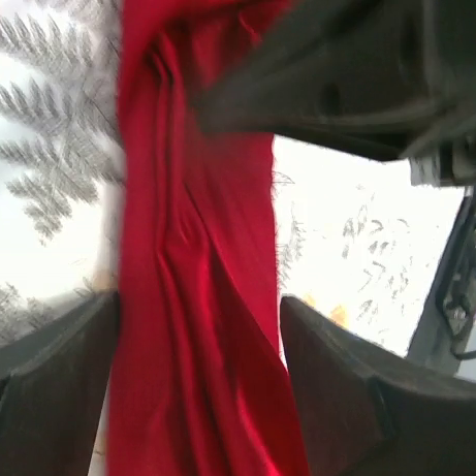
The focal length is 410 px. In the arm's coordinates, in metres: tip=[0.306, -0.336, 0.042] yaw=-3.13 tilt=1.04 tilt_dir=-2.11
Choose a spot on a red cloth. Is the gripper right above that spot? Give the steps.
Red cloth: at (204, 418)
Going straight down, the gripper lands at: (186, 298)
Offset right in the image ~ 0.007 m
Offset up in the image ~ -0.048 m
Image right, in the arm's axes = (cos(yaw), sin(yaw)) = (cos(-3.13), sin(-3.13)) = (-1.000, -0.012)
Image up, in the arm's axes = (-sin(yaw), cos(yaw)) = (0.012, -1.000)
Move = offset right * image right + offset up * image up = 0.007 * (-1.000, -0.012) + (-0.048) * (0.012, -1.000) = (-0.008, 0.048) m
Target = tip + move = (0.306, -0.336) + (-0.008, 0.048) = (0.298, -0.288) m
Length of the move = sqrt((-0.008)**2 + 0.048**2) = 0.049 m
Lined up (within 0.02 m)? 0.049 >= 0.02, so no
